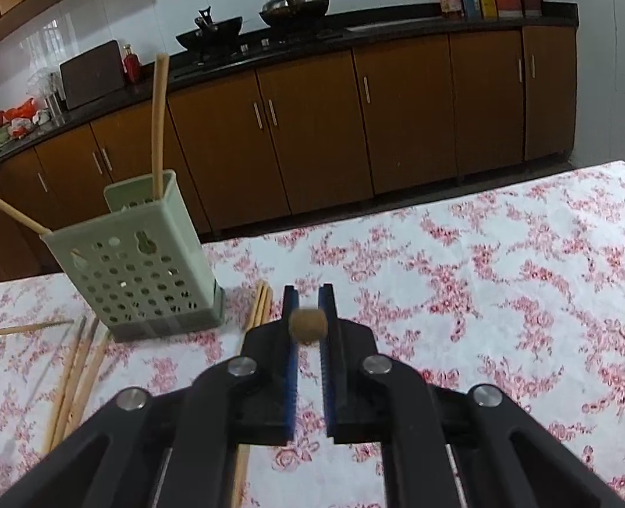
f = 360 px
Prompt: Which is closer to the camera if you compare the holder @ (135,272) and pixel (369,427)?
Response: pixel (369,427)

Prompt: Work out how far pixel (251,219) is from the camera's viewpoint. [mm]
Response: about 1602 mm

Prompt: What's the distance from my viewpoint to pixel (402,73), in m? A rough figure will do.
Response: about 1.25 m

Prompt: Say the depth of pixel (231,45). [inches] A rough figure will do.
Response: about 53 in

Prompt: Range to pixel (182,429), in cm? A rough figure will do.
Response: about 6 cm

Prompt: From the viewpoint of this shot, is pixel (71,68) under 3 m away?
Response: yep

